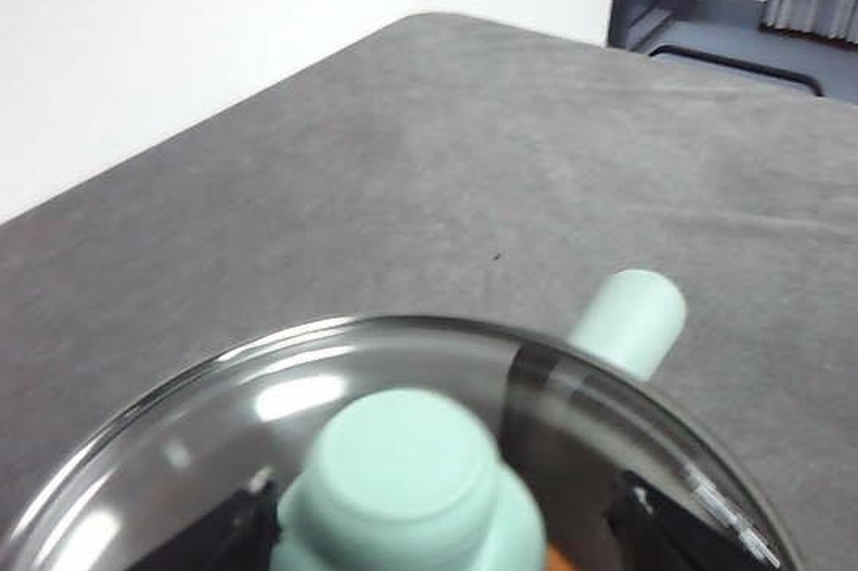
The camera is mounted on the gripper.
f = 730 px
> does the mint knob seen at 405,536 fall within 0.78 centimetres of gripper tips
Nope.
